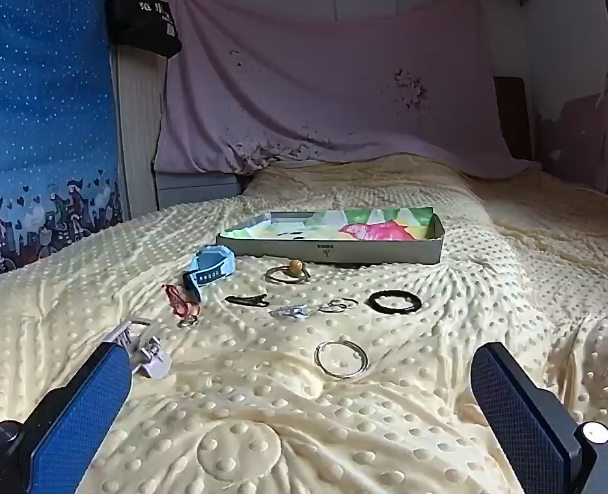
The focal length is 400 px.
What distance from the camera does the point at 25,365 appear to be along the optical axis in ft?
1.037

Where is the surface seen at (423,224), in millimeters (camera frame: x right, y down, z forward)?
(228, -41, 741)

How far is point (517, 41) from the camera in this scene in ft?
5.634

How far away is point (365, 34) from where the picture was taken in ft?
6.155

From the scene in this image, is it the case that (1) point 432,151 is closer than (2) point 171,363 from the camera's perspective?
No

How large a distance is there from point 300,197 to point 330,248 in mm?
655

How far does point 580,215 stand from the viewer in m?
0.946

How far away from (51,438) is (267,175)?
64.93 inches

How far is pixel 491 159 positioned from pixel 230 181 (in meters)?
1.196

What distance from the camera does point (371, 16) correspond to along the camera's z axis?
6.148ft

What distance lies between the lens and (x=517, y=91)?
1766mm

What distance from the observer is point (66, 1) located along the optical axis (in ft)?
3.497

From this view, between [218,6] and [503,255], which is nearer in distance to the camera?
[503,255]

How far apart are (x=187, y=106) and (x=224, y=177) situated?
17.33 inches

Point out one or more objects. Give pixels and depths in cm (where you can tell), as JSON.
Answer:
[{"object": "black hair clip", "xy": [247, 300], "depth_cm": 45.1}, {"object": "bead", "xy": [293, 268], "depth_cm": 52.4}, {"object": "blue watch", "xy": [208, 271], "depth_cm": 49.9}, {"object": "black hair tie", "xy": [395, 301]}]

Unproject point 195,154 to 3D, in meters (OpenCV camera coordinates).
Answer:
(-0.494, -0.419, 1.746)

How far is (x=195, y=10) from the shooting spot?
1906mm

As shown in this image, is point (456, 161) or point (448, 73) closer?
point (456, 161)
